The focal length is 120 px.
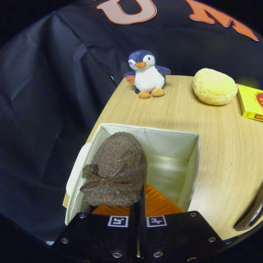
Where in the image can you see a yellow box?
[262,106]

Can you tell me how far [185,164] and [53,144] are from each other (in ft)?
2.357

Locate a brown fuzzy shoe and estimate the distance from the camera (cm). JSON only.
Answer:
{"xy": [116, 168], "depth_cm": 12.9}

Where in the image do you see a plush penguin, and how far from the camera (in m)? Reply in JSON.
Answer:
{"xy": [146, 75], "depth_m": 0.407}

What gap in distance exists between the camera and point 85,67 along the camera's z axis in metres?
0.679

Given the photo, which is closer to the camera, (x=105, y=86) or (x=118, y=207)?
(x=118, y=207)

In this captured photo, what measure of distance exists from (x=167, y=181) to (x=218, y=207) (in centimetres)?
17.7

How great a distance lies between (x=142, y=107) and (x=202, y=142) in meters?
0.268

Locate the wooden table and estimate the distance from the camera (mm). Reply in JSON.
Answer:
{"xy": [229, 156], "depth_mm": 251}

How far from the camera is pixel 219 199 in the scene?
0.199m

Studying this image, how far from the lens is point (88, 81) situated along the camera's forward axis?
0.753 metres

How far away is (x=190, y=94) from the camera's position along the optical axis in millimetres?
420

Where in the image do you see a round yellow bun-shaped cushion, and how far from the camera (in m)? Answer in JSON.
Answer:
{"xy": [214, 86], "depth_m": 0.288}

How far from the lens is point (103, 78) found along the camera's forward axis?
80.0 cm

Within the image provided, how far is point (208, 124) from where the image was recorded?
329 mm

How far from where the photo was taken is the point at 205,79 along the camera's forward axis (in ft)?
1.012

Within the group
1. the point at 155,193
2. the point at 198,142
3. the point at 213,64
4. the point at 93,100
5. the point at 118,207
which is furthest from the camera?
the point at 93,100

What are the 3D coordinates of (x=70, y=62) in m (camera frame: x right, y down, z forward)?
(-0.422, -0.537, 0.604)

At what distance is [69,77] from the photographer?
2.183 feet

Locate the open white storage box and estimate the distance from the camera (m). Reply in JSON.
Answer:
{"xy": [173, 134], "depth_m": 0.185}

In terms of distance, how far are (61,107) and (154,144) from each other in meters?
0.705

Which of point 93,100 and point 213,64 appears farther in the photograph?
point 93,100

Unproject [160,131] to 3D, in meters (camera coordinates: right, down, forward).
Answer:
(0.046, 0.000, 0.191)
